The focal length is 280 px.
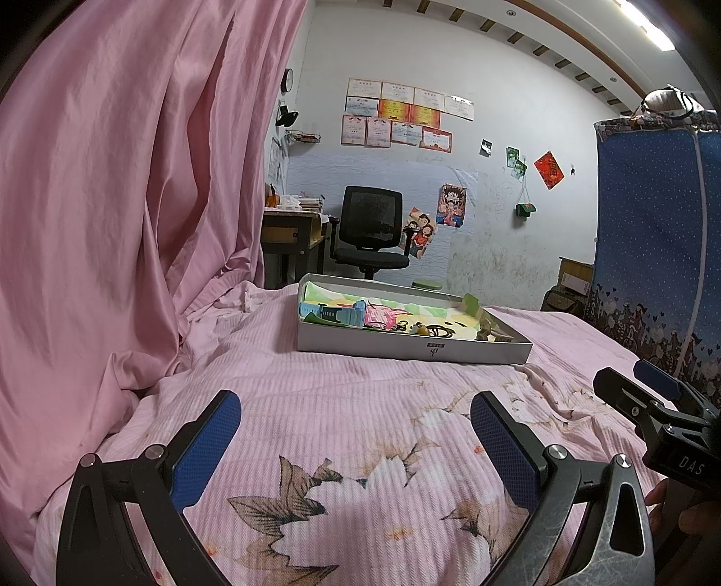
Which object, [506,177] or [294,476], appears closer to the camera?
[294,476]

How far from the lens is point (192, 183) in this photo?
437 millimetres

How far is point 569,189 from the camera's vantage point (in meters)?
2.065

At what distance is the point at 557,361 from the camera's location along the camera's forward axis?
1.259 feet

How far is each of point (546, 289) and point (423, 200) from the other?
1602 mm

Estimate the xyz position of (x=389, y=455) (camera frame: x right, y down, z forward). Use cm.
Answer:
(2.1, 8.8, 15.6)

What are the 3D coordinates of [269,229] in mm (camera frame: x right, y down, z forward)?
(-356, -345, 1065)

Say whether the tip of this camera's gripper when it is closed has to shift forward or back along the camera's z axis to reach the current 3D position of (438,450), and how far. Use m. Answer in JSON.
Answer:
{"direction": "forward", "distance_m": 0.029}

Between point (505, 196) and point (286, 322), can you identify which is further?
point (505, 196)

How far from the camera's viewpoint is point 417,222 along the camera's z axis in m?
2.189

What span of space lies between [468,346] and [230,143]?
2.944ft

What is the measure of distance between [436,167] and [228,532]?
2.483 meters

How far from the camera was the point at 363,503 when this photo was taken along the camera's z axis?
12.2 centimetres

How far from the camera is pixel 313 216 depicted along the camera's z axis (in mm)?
1043

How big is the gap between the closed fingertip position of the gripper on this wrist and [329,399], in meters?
0.083

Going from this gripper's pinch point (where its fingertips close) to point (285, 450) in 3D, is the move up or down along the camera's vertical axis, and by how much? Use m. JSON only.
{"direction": "down", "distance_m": 0.049}

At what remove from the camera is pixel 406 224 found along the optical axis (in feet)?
7.199

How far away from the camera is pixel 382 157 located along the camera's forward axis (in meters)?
2.015

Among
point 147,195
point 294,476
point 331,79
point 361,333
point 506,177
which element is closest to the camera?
point 294,476

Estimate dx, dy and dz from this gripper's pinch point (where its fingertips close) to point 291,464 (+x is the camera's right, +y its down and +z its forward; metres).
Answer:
(-0.037, 0.053, 0.011)

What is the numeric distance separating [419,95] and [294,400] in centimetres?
262.7

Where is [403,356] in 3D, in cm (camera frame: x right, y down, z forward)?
(5.6, 5.0, 32.3)

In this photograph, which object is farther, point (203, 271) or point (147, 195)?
point (203, 271)

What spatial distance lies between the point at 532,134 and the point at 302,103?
220.6 centimetres

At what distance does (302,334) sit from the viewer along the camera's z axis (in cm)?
29.9

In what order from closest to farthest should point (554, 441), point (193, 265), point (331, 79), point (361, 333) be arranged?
1. point (554, 441)
2. point (361, 333)
3. point (193, 265)
4. point (331, 79)

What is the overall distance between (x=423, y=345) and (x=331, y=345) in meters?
0.108
